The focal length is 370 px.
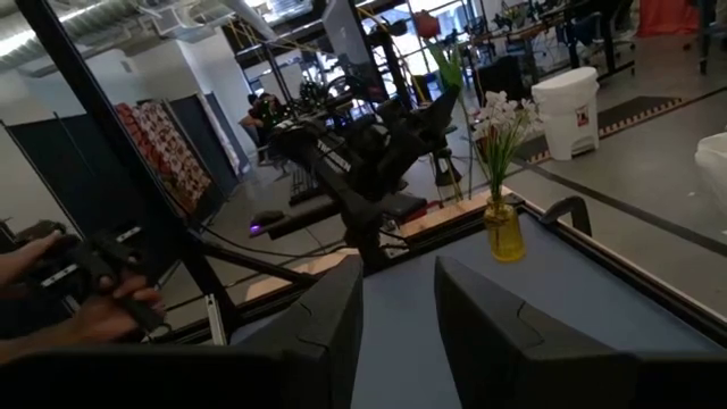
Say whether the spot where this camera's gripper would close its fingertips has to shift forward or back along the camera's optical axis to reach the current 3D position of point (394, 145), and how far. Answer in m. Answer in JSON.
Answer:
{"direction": "forward", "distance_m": 0.551}

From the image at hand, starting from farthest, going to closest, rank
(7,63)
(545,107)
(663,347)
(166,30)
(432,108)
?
(166,30), (7,63), (545,107), (432,108), (663,347)

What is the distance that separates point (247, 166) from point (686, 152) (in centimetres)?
516.3

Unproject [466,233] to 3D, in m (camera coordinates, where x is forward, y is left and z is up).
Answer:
(0.850, -0.229, -0.062)

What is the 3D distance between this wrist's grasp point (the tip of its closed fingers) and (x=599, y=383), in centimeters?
6.9

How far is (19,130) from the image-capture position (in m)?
2.552

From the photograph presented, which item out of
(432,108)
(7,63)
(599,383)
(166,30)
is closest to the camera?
(599,383)

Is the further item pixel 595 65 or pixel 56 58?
pixel 595 65

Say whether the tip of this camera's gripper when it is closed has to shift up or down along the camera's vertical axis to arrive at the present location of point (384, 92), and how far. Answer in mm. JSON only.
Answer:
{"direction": "up", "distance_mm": 371}

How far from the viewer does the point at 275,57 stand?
519.7cm

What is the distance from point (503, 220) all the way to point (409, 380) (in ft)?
1.092

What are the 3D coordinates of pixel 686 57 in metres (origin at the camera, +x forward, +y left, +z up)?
(3.823, -3.346, 1.562)

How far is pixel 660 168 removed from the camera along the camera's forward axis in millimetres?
2302

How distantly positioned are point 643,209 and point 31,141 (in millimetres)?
4001

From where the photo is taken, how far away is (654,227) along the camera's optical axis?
1.863 m

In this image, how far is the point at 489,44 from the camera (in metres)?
4.764

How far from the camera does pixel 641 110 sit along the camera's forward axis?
10.120ft

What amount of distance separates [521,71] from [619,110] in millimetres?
1568

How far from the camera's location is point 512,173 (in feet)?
9.781

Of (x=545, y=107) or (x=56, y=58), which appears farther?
(x=545, y=107)

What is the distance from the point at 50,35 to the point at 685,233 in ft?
7.871

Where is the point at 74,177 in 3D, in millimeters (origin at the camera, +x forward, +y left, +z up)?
(2843, 2279, 225)

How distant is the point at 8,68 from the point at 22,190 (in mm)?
2083

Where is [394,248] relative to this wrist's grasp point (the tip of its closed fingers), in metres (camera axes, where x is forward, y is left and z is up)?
(0.759, -0.055, -0.079)

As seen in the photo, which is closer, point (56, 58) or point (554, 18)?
point (56, 58)

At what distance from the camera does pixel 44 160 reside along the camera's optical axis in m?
2.652

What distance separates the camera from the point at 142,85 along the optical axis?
5.088 meters
